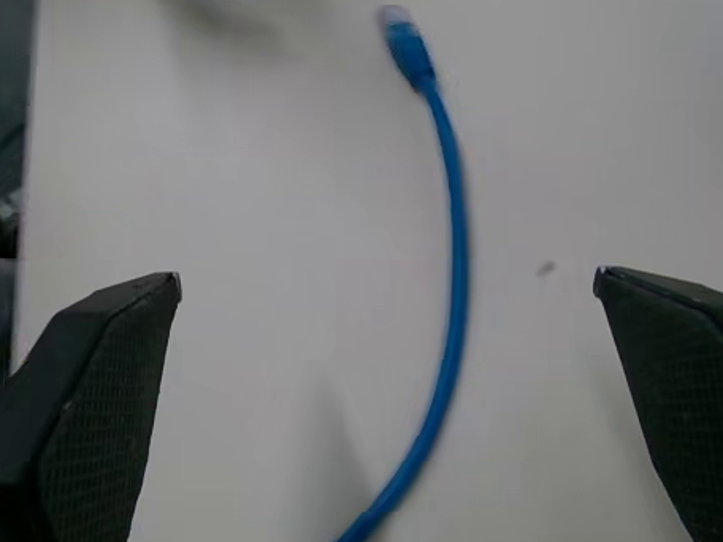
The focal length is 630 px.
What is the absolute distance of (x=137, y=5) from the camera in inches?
10.18

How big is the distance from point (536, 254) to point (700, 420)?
0.111 metres

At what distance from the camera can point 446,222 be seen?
0.195 meters

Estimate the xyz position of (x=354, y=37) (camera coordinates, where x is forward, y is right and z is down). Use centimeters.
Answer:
(23.7, -0.3, -9.1)

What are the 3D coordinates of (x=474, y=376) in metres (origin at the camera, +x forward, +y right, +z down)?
(0.170, 0.030, 0.028)

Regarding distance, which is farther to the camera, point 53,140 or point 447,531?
point 53,140

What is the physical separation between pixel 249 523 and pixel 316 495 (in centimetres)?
1.8

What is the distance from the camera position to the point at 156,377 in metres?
0.091

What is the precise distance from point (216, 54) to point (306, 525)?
176mm

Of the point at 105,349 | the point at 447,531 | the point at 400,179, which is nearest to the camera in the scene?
the point at 105,349

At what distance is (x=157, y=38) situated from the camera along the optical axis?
0.814ft

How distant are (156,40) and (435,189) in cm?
13.7

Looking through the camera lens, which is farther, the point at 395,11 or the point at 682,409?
the point at 395,11

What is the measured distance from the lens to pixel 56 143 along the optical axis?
23.3 centimetres

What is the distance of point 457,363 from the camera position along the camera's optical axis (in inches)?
6.72

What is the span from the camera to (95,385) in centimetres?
6.8

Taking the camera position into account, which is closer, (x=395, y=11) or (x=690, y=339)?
(x=690, y=339)

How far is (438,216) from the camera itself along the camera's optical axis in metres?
0.196

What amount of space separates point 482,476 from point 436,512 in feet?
0.047

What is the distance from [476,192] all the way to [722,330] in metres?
0.129

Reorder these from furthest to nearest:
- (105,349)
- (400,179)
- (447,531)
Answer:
(400,179) → (447,531) → (105,349)

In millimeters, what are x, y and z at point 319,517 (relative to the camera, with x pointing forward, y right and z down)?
(158, -11, 61)

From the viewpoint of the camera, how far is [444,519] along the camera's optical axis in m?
0.154
